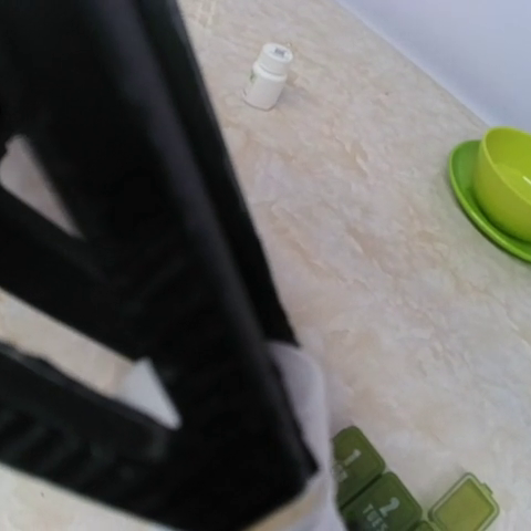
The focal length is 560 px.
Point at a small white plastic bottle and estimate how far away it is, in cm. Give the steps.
Pixel: (269, 71)
Endpoints: (257, 108), (279, 44)
Apparent span = sqrt((279 - 257)**2 + (108 - 44)**2) = 68 px
Real span ~ 5.6 cm
Depth = focal length * real span / apparent span = 560 * 5.6 / 68 = 46.1 cm
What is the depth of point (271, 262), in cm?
36.3
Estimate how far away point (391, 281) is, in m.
0.381
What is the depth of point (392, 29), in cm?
65.7
